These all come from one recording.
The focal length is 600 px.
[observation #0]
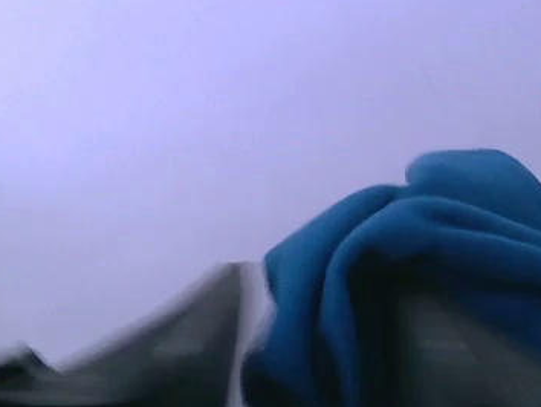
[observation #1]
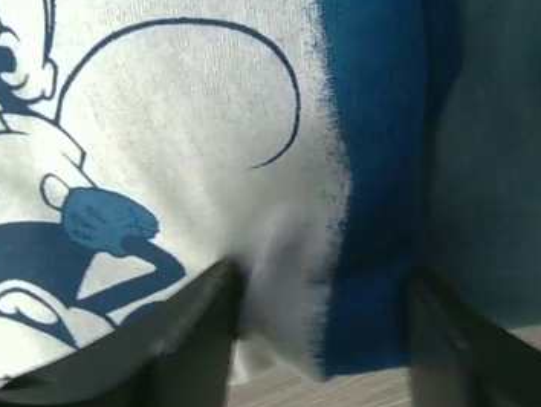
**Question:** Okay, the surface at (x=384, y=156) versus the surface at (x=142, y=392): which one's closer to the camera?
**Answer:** The surface at (x=142, y=392) is closer.

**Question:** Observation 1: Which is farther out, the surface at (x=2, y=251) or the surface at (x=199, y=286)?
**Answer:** The surface at (x=2, y=251) lies farther out.

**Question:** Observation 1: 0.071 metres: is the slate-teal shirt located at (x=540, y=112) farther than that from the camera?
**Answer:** Yes

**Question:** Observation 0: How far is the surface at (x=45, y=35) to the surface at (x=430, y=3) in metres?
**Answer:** My estimate is 0.327 metres.

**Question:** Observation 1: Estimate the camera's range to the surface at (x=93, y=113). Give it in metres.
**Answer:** Around 0.127 metres.

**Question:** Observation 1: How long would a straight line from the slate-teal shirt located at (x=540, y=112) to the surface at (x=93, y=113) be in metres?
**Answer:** My estimate is 0.093 metres.

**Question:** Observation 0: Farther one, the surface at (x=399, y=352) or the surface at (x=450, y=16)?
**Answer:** The more distant is the surface at (x=450, y=16).

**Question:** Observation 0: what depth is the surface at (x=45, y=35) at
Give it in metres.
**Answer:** Close to 0.533 metres.

